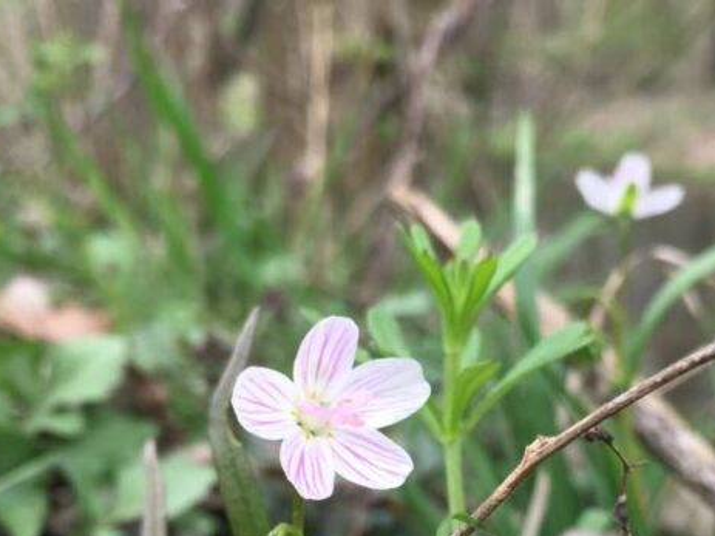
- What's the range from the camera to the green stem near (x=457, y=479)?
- The green stem near (x=457, y=479) sits about 15.5 cm away.
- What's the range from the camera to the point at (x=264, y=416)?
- The point at (x=264, y=416) sits about 13.7 cm away.
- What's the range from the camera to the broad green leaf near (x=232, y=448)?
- The broad green leaf near (x=232, y=448) sits about 15.2 cm away.
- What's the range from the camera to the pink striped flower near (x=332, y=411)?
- The pink striped flower near (x=332, y=411) sits about 13.9 cm away.
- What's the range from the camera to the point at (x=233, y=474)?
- The point at (x=233, y=474) sits about 15.1 cm away.
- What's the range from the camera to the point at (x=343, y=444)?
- The point at (x=343, y=444) sits about 13.9 cm away.
